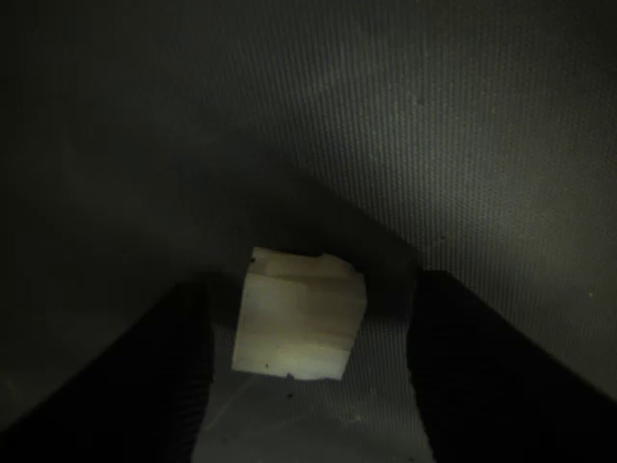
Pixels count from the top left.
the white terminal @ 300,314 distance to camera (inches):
4.2
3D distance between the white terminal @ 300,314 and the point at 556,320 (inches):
2.1
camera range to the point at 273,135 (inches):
4.0
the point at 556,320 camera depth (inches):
4.7
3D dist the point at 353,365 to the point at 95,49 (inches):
3.1
